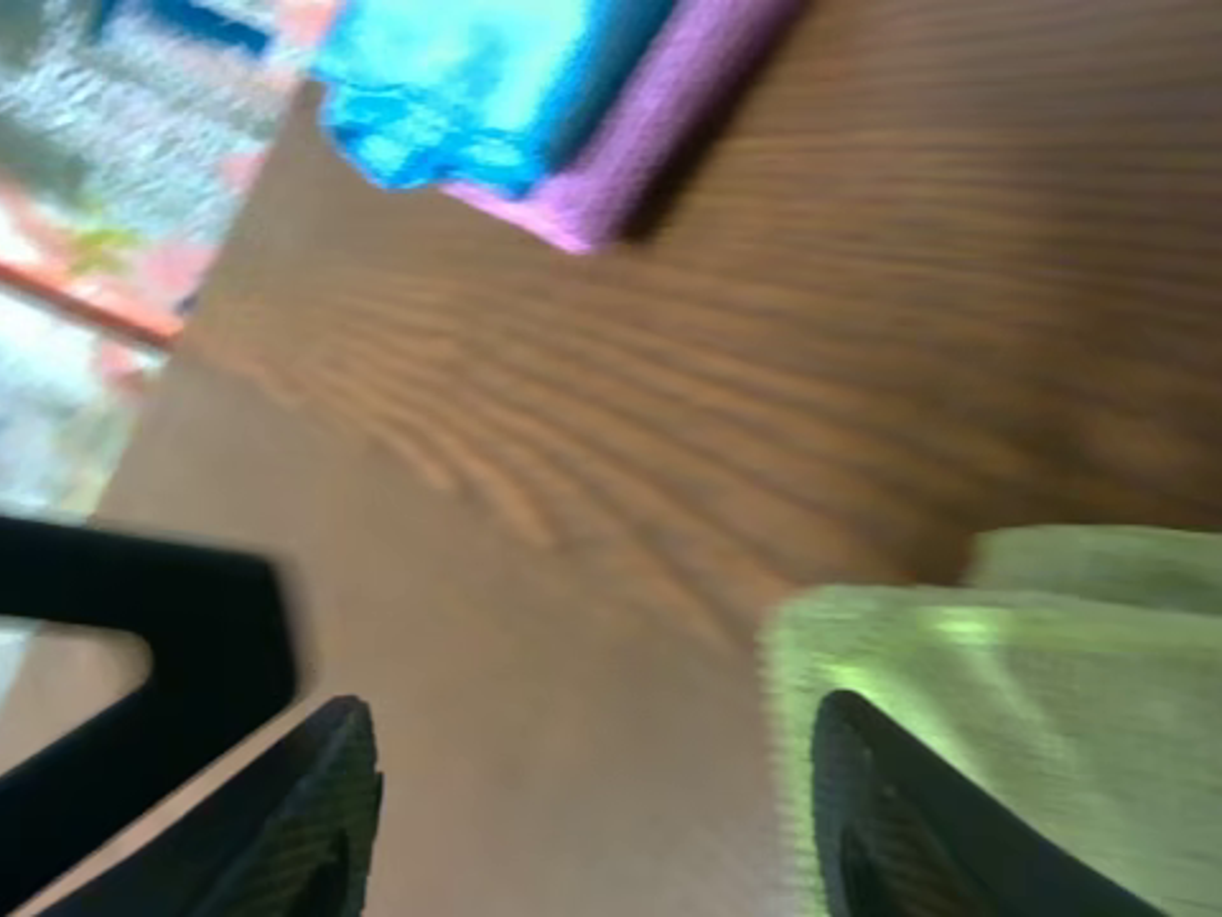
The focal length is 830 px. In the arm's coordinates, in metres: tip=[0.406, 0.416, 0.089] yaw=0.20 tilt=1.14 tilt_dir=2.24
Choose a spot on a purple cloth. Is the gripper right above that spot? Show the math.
Purple cloth: at (576, 212)
Spot straight below the gripper: (933, 823)
Error right in the image ≈ -0.061 m
Error up in the image ≈ 0.174 m
Image right, in the arm's axes = (cos(yaw), sin(yaw)) = (cos(0.20), sin(0.20)) = (0.980, 0.199)
Image up, in the arm's axes = (-sin(yaw), cos(yaw)) = (-0.199, 0.980)
Move = error right × image right + error up × image up = -0.061 × (0.980, 0.199) + 0.174 × (-0.199, 0.980) = (-0.094, 0.158) m
Goal = tip + move = (0.406, 0.416) + (-0.094, 0.158) = (0.312, 0.574) m
Distance to move = √((-0.094)² + 0.158²) = 0.184 m
Lined up (within 0.02 m)? 0.184 ≥ 0.02, so no
